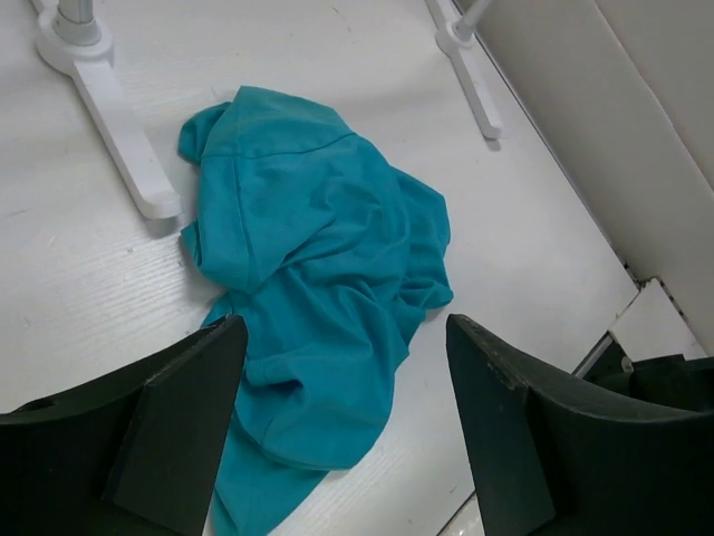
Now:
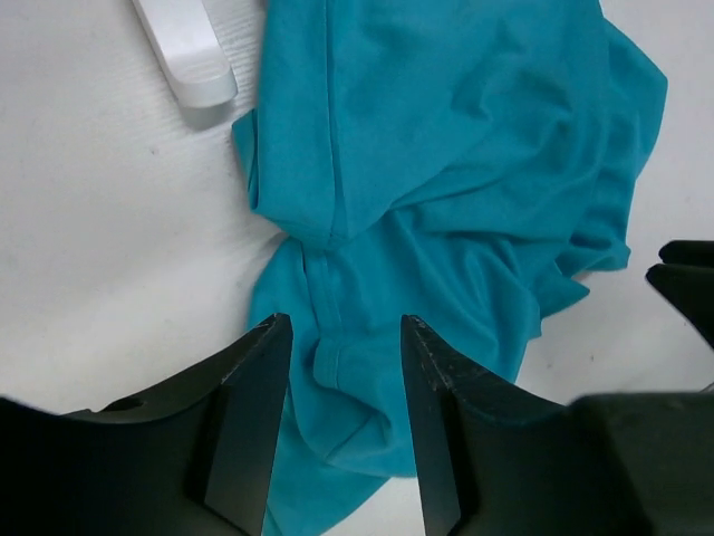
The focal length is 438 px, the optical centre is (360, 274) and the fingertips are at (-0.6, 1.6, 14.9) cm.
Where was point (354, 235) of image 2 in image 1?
[263, 278]
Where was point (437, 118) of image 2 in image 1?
[303, 212]
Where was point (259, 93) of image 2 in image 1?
[197, 209]
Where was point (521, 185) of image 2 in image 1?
[364, 249]
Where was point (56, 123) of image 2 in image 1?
[67, 237]
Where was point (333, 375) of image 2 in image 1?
[261, 375]
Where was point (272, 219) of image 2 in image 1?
[211, 273]
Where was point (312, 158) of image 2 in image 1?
[233, 236]
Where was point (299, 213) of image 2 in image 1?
[228, 265]
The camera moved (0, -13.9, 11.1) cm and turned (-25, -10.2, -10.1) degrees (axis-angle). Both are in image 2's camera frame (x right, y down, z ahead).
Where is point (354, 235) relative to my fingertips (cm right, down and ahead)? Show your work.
Match in image 1: (263, 278)
Lens distortion: small
With the camera's turn undone = (263, 278) rotated by (25, 10.2, 10.1) degrees = (356, 65)
Shift in y = 65 − 235 = -170 px
Pixels from centre = 65 − 274 = -209 px
Depth = (focal length × move down − pixels from centre × move ahead) / shift = (438 × (-13.9) − (-209) × 11.1) / (-170) = (-6088.2 − (-2319.9)) / (-170) = -3768.3 / (-170) = 22.2 cm
Right of the camera = (x − centre x) × depth / focal length = (354 − 360) × 22.2 / 438 = -0.3 cm
Down from the camera = (y − centre y) × depth / focal length = (235 − 274) × 22.2 / 438 = -2.0 cm
Offset = (right, down, depth) − fingertips = (-0.3, -2.0, 22.2) − (-0.6, 1.6, 14.9) = (0.3, -3.6, 7.3) cm
Is that point where the fingertips would close? no
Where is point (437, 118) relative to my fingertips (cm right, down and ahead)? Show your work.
Match in image 1: (303, 212)
Lens distortion: small
With the camera's turn undone = (303, 212) rotated by (25, 10.2, 10.1) degrees = (412, -13)
Shift in y = -13 − 118 = -131 px
Pixels from centre = -13 − 274 = -287 px
Depth = (focal length × move down − pixels from centre × move ahead) / shift = (438 × (-13.9) − (-287) × 11.1) / (-131) = (-6088.2 − (-3185.7)) / (-131) = -2902.5 / (-131) = 22.2 cm
Right of the camera = (x − centre x) × depth / focal length = (437 − 360) × 22.2 / 438 = 3.9 cm
Down from the camera = (y − centre y) × depth / focal length = (118 − 274) × 22.2 / 438 = -7.9 cm
Offset = (right, down, depth) − fingertips = (3.9, -7.9, 22.2) − (-0.6, 1.6, 14.9) = (4.5, -9.5, 7.3) cm
Is that point where the fingertips would close? no
